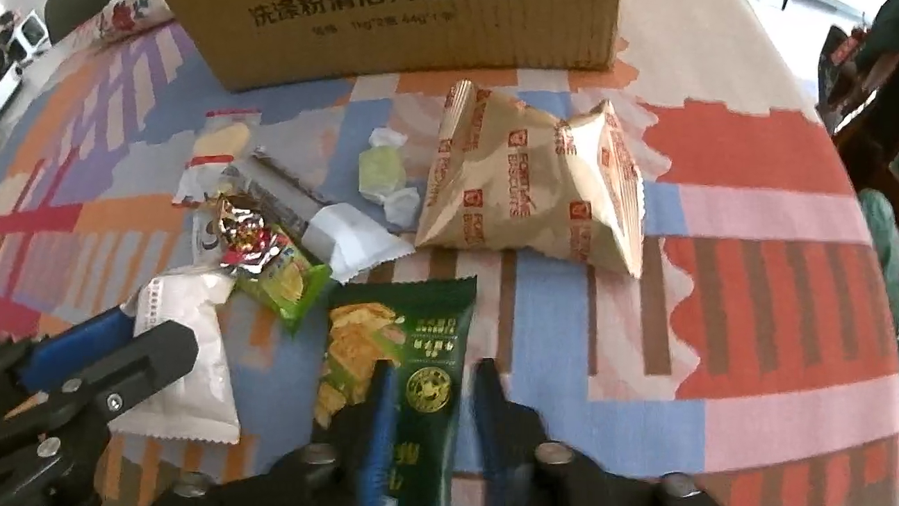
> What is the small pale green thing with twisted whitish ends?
A wrapped sweet
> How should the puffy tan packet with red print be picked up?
Gently, without crushing it
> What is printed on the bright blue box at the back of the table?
The box is brown, with Chinese writing
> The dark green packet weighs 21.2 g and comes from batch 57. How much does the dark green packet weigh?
The dark green packet weighs 21.2 g.
> depth of the tan biscuit bag at x=525, y=188
Measure in inches. Answer in JSON.
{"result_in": 5.2}
